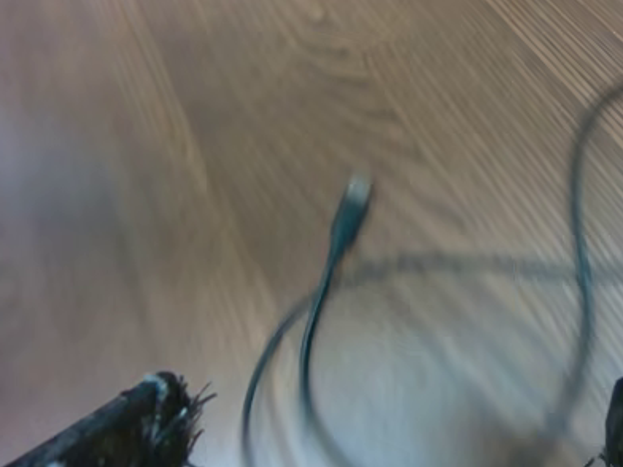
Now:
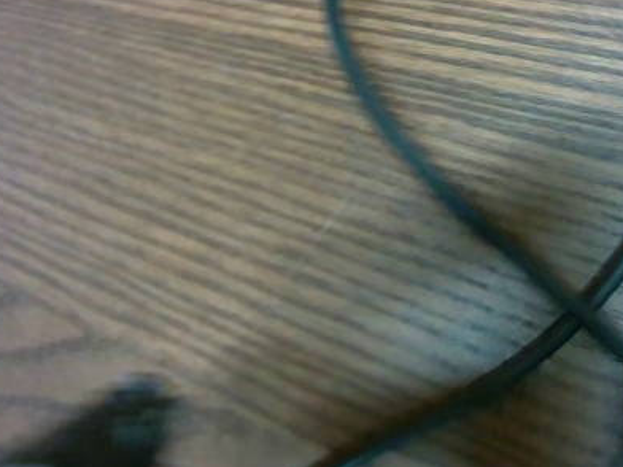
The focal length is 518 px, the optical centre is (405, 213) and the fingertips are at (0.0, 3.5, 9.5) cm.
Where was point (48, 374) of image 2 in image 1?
[390, 156]
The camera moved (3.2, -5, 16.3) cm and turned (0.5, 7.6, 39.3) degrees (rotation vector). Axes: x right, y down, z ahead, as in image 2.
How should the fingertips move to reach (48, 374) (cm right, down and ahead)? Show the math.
Match in image 1: (390, 156)
Lens distortion: small
Without the rotation = (390, 156) rotated by (-0.5, -7.6, -39.3) degrees = (294, 205)
Disparity in x = 294 - 48 = 246 px
Pixels from centre = 294 - 405 = -111 px
Depth = (focal length × move right - pixels from centre × move ahead) / disparity = (518 × 3.2 - (-111) × 16.3) / 246 = (1657.6 - (-1809.3)) / 246 = 3466.9 / 246 = 14.1 cm
Right of the camera ≈ -9.9 cm
Down from the camera ≈ 4.4 cm
Offset = (right, down, depth) - fingertips = (-9.9, 4.4, 14.1) - (0.0, 3.5, 9.5) = (-9.9, 0.9, 4.6) cm
Is that point where the fingertips would close? no
